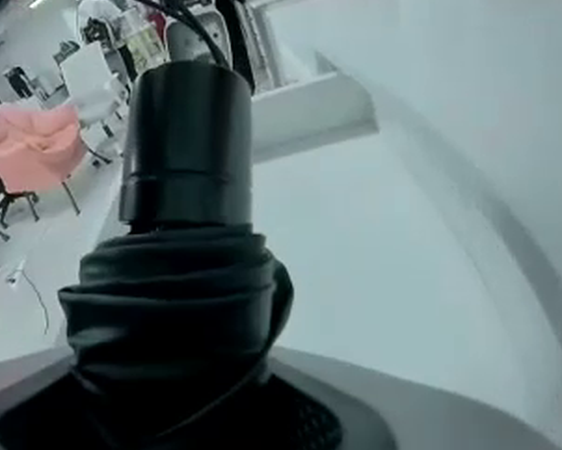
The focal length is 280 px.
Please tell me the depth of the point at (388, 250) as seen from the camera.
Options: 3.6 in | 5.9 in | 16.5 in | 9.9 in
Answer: 9.9 in
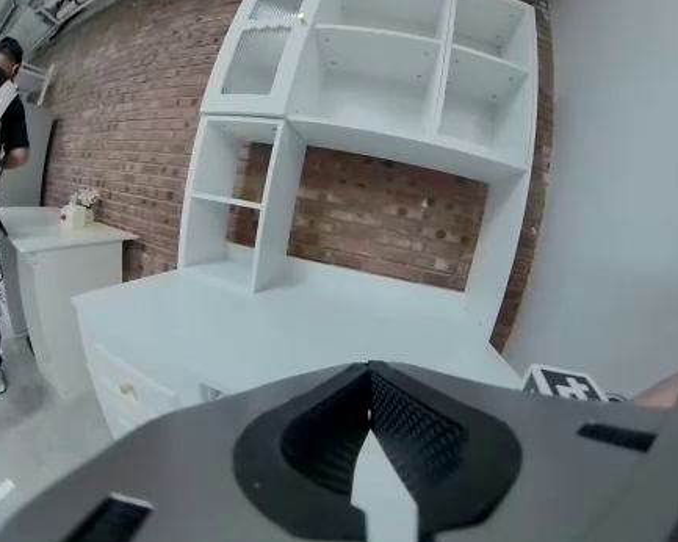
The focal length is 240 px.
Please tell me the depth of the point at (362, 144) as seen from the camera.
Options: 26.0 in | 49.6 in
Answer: 26.0 in
